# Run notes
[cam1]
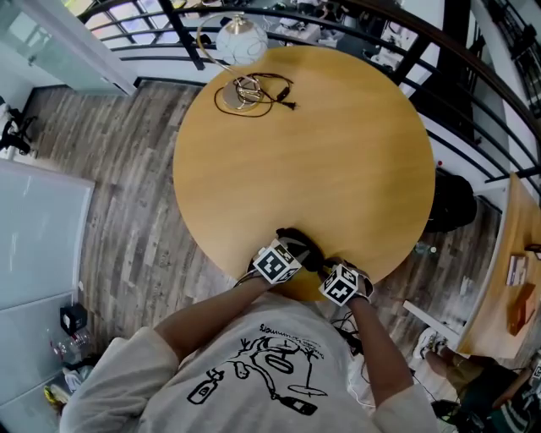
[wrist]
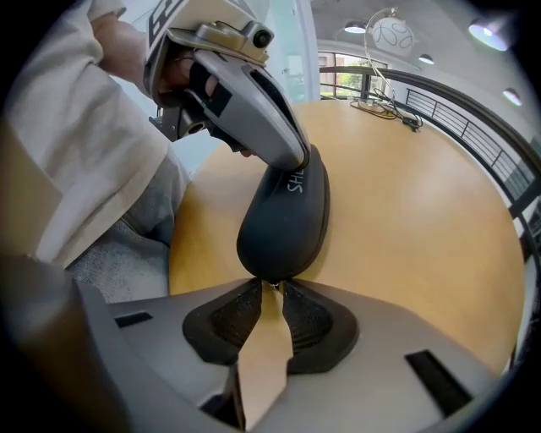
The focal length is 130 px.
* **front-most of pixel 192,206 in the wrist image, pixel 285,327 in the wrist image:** pixel 285,327 in the wrist image
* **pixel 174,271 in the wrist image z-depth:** 141 mm
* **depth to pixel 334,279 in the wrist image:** 101 mm
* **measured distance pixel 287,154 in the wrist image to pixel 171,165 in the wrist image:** 213 mm
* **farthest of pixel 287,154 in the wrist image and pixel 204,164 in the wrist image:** pixel 204,164 in the wrist image
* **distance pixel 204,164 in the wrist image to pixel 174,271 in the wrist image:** 250 mm
